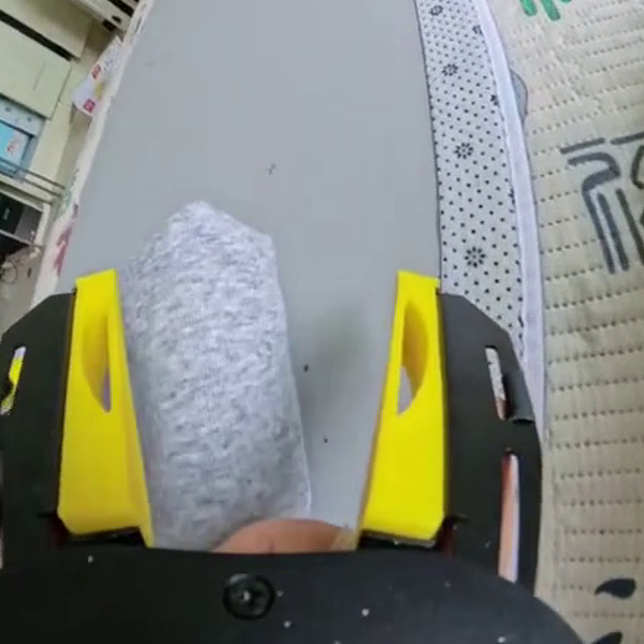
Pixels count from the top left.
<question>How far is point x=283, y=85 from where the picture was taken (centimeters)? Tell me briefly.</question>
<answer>The distance between the lens and point x=283, y=85 is 26.6 cm.</answer>
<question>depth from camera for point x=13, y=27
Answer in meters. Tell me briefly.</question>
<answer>In this image, the depth of point x=13, y=27 is roughly 1.412 m.</answer>
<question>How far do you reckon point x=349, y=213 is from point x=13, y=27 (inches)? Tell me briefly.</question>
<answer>The direct distance between point x=349, y=213 and point x=13, y=27 works out to 99.3 in.</answer>
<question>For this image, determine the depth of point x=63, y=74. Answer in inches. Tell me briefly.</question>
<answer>The camera is separated from point x=63, y=74 by 67.4 in.</answer>
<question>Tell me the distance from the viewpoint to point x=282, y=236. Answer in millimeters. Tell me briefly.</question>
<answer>The range from the camera to point x=282, y=236 is 237 mm.</answer>
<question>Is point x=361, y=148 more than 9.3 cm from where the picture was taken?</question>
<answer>yes</answer>
